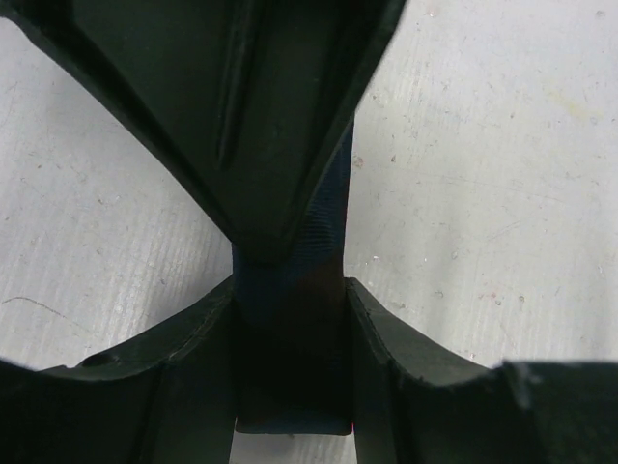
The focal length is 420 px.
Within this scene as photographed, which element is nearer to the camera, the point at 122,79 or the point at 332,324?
the point at 122,79

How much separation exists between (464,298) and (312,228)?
0.266 ft

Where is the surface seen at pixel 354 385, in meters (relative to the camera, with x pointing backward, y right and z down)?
(-0.110, 0.012, 0.041)

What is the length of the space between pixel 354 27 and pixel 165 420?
0.245ft

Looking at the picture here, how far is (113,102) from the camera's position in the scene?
8.0cm

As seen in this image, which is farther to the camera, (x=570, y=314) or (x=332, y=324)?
(x=570, y=314)

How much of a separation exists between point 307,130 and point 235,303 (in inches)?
2.20

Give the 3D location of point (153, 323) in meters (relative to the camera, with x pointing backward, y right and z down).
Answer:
(-0.146, -0.055, 0.032)

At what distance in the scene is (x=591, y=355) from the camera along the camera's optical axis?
0.18 metres

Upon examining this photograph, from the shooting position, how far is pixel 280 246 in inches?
4.41

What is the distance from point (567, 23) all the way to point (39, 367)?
26.3 cm

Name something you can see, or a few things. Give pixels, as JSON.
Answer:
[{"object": "tie", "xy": [293, 324]}]

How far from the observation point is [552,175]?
0.18 metres

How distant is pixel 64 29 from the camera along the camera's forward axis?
71mm

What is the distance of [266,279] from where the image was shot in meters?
0.12

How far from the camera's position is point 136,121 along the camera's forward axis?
84 millimetres

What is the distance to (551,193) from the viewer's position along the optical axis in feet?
0.60

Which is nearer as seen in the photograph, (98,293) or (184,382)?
(184,382)
